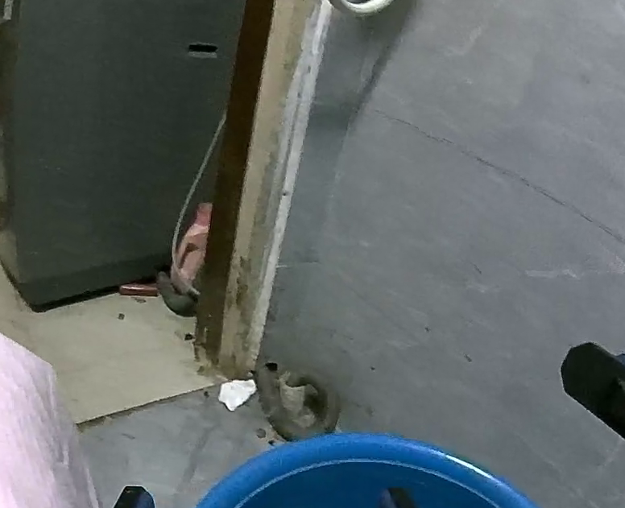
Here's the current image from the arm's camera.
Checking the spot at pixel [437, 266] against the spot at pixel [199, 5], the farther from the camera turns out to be the spot at pixel [199, 5].
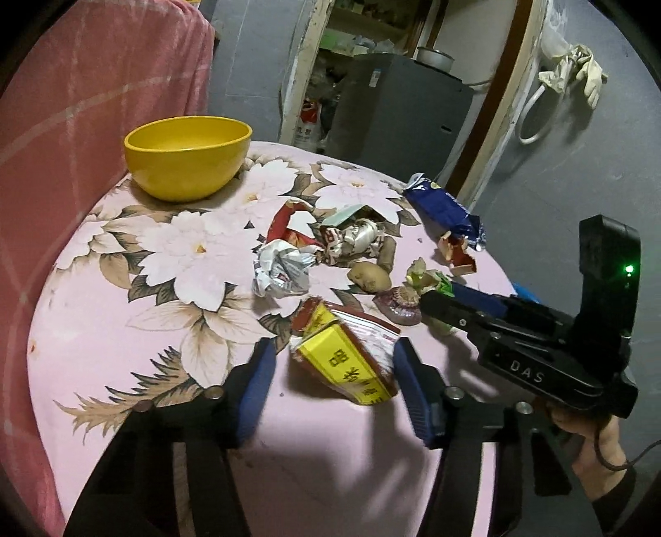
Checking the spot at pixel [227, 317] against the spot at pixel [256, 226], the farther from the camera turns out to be the spot at pixel [256, 226].
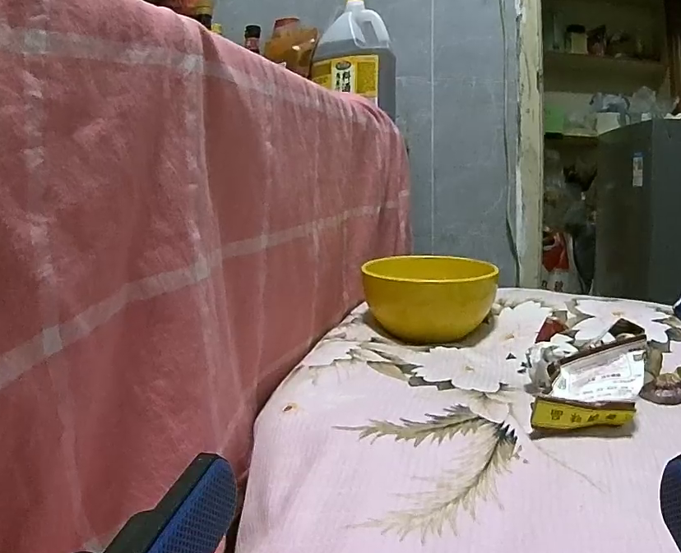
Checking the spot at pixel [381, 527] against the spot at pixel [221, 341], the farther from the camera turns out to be the spot at pixel [221, 341].
